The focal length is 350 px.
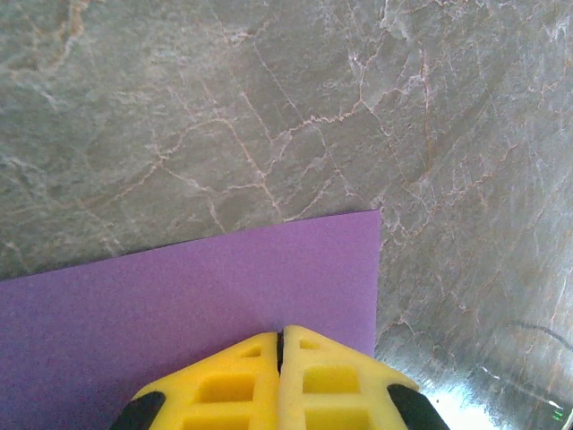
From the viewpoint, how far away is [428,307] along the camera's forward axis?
0.141m

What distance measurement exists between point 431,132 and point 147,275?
10.5 centimetres

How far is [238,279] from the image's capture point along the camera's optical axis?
0.273 feet

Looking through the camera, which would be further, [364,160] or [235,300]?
[364,160]

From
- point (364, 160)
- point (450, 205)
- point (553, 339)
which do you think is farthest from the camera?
point (553, 339)

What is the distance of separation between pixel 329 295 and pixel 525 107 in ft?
0.483

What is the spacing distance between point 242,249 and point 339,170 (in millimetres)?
37

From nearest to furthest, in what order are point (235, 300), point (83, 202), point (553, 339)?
point (83, 202) < point (235, 300) < point (553, 339)

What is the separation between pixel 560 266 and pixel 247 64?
272 millimetres

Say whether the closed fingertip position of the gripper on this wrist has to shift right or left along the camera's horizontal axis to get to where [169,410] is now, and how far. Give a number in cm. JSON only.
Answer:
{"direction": "left", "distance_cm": 2.0}

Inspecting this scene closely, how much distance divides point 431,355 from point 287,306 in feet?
0.292

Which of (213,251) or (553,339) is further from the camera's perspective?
(553,339)

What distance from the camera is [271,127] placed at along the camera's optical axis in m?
0.084

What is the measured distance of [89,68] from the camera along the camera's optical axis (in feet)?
0.195

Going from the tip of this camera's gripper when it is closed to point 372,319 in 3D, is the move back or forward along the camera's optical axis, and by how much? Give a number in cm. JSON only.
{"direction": "forward", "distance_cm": 2.3}

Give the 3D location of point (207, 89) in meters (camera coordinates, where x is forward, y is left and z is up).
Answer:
(0.073, 0.016, 0.026)

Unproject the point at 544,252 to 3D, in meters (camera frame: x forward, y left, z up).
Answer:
(0.220, -0.165, -0.023)

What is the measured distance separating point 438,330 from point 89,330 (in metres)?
0.134

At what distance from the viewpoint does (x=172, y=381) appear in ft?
0.217

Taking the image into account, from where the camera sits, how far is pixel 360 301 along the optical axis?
11.2 centimetres

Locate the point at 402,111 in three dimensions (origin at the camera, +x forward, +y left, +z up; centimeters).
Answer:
(11.3, -3.9, 3.4)

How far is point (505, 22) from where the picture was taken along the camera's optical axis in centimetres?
14.6

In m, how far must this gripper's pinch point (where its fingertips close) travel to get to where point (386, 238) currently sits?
0.049

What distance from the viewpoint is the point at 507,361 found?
0.206m

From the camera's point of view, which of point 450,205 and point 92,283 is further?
point 450,205

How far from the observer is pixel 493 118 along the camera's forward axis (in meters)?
0.152

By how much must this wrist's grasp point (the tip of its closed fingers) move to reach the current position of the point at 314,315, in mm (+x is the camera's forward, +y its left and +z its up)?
(7, -8, 6)
